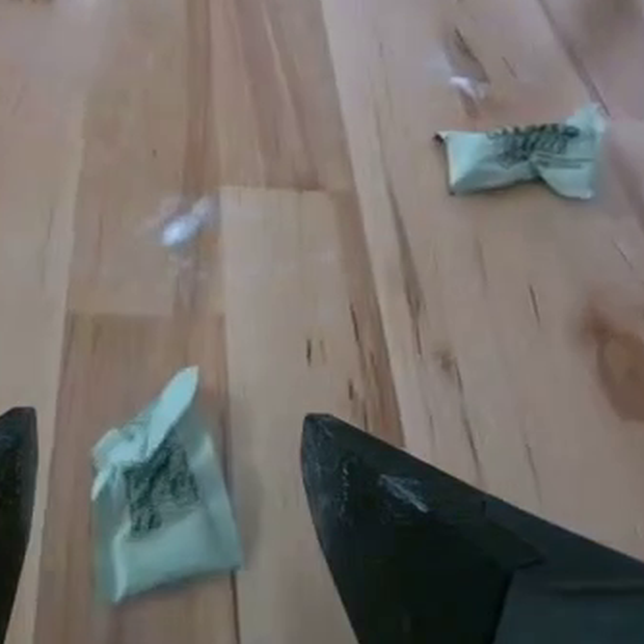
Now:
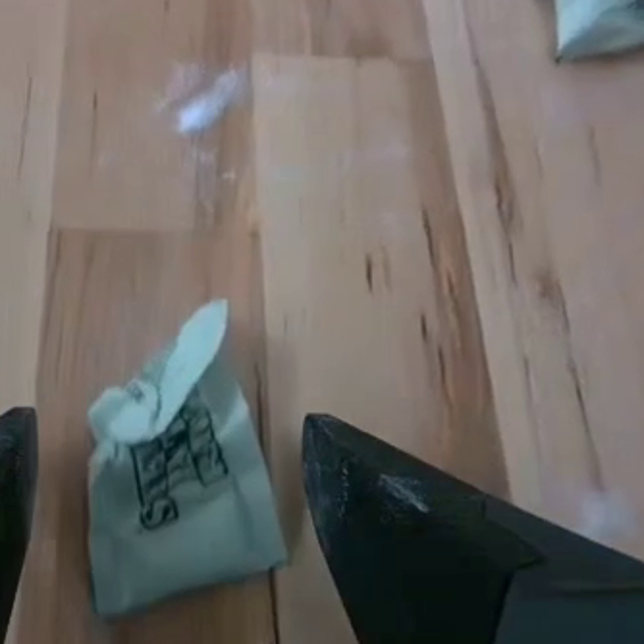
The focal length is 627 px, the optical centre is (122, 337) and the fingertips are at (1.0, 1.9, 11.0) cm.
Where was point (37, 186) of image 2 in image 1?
[56, 283]
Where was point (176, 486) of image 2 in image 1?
[159, 504]
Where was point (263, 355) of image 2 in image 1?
[227, 410]
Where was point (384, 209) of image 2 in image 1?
[320, 302]
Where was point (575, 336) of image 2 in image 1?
[468, 398]
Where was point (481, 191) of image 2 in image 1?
[394, 291]
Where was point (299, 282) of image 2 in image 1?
[255, 355]
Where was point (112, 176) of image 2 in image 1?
[113, 276]
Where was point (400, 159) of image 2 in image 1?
[332, 265]
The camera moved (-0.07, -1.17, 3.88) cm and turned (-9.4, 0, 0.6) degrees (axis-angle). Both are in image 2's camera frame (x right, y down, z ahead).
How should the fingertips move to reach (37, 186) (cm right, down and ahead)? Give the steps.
Match in image 1: (56, 283)
Lens distortion: small
Without the rotation = (56, 283) rotated by (9.4, 0, -0.6) degrees = (53, 178)
Shift in x = 53 − 37 = 16 px
Pixels from centre = 53 − 122 = -69 px
Depth = (focal length × move right − pixels from centre × move ahead) ÷ shift = (627 × (-0.07) − (-69) × 3.88) ÷ 16 = (-43.89 − (-267.72)) ÷ 16 = 223.83 ÷ 16 = 14.0 cm
Right of the camera = (x − centre x) × depth ÷ focal length = (37 − 122) × 14.0 ÷ 627 = -1.9 cm
Down from the camera = (y − centre y) × depth ÷ focal length = (186 − 337) × 14.0 ÷ 627 = -3.4 cm
From the fingertips = (right, down, depth) − fingertips = (-1.9, -3.4, 14.0) − (1.0, 1.9, 11.0) = (-2.9, -5.3, 3.0) cm
Between the fingers? no
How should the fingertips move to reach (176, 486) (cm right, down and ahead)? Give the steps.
Match in image 1: (159, 504)
Lens distortion: small
Without the rotation = (159, 504) rotated by (9.4, 0, -0.6) degrees = (159, 397)
Shift in y = 397 − 486 = -89 px
Pixels from centre = 397 − 337 = 60 px
Depth = (focal length × move down − pixels from centre × move ahead) ÷ shift = (627 × (-1.17) − 60 × 3.88) ÷ (-89) = (-733.59 − 232.8) ÷ (-89) = -966.39 ÷ (-89) = 10.9 cm
Right of the camera = (x − centre x) × depth ÷ focal length = (176 − 122) × 10.9 ÷ 627 = 0.9 cm
Down from the camera = (y − centre y) × depth ÷ focal length = (486 − 337) × 10.9 ÷ 627 = 2.6 cm
From the fingertips = (right, down, depth) − fingertips = (0.9, 2.6, 10.9) − (1.0, 1.9, 11.0) = (-0.1, 0.7, -0.1) cm
Between the fingers? yes
